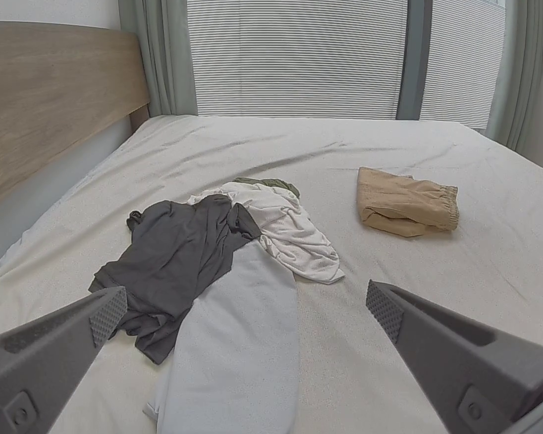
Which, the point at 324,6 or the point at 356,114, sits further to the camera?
the point at 356,114

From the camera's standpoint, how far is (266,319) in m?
0.373

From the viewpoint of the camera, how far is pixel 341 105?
147.9cm

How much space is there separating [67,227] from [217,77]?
3.909 ft

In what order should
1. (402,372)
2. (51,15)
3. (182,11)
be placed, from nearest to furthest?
(402,372) < (51,15) < (182,11)

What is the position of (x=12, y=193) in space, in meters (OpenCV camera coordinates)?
(-0.588, -0.020, 0.414)

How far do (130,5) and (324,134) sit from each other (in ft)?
3.852

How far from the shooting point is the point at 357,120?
4.374 feet

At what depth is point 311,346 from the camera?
356 mm

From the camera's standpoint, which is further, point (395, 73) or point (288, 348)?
point (395, 73)

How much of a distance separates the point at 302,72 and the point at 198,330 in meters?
1.450

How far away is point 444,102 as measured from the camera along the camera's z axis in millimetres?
1439

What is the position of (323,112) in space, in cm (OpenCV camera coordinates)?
(33.5, -63.2, 149.0)

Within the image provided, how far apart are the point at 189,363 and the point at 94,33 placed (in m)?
1.061

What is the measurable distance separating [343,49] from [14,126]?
5.221 ft

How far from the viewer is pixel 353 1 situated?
3.708 feet

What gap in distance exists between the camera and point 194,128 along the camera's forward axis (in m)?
1.071

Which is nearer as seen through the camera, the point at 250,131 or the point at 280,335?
the point at 280,335

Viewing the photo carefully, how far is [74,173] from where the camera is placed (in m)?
0.671

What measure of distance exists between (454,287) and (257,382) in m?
0.386

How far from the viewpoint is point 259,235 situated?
19.38 inches

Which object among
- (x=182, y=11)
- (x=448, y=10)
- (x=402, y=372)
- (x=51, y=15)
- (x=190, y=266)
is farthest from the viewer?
(x=448, y=10)

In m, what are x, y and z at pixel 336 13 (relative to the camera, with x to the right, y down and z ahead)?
(0.414, -1.138, 1.167)
